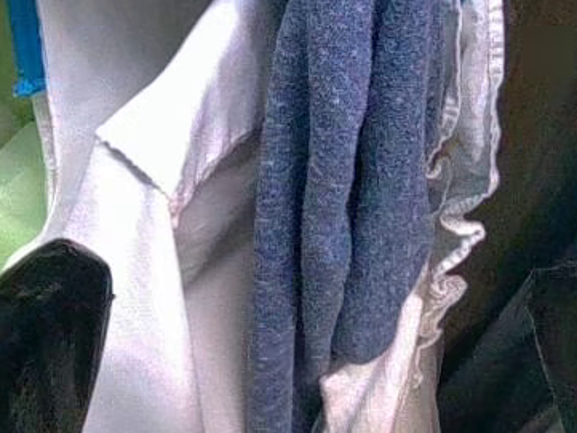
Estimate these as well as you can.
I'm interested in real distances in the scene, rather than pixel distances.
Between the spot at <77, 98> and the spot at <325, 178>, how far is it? Between the spot at <325, 178> and the spot at <77, 98>, the distance is 11.8 cm.
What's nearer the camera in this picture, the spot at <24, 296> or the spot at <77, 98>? Between the spot at <24, 296> and the spot at <77, 98>, the one more in the foreground is the spot at <24, 296>.
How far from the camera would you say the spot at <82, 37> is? The spot at <82, 37> appears at a camera distance of 22.0 cm.
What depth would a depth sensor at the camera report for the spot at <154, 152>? The range from the camera to the spot at <154, 152> is 15.0 cm.
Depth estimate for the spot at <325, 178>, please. The spot at <325, 178> appears at a camera distance of 15.1 cm.
